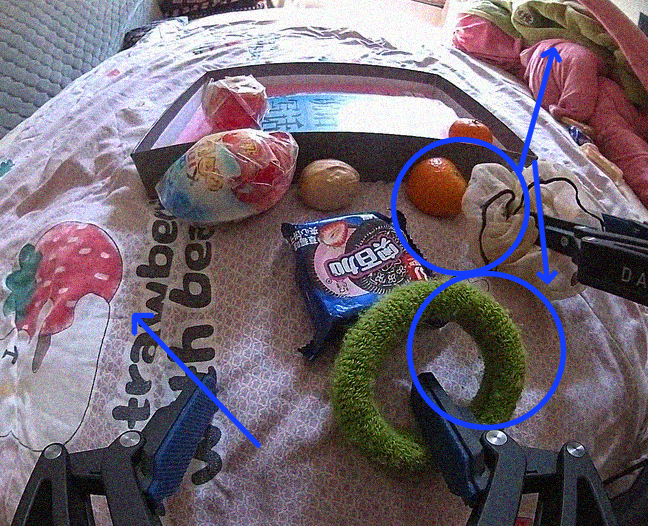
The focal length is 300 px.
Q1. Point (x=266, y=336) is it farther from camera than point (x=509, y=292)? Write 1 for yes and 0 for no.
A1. 0

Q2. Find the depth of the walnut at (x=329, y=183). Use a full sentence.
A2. From the lens, the walnut at (x=329, y=183) is about 158 mm away.

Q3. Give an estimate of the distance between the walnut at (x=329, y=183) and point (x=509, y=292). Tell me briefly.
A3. Straight-line distance, the walnut at (x=329, y=183) to point (x=509, y=292): 119 mm.

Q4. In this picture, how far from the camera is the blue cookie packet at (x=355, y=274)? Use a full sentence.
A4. Looking through the camera, the blue cookie packet at (x=355, y=274) is about 127 mm away.

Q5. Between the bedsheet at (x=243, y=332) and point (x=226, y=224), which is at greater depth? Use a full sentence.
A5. Of the two, the bedsheet at (x=243, y=332) and point (x=226, y=224), the farther is point (x=226, y=224).

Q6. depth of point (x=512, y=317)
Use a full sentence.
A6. The distance between the camera and point (x=512, y=317) comes out to 140 mm.

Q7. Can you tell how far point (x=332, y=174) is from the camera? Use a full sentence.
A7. From the look of it, point (x=332, y=174) is 159 mm from the camera.

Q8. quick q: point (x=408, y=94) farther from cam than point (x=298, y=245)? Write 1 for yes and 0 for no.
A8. 1

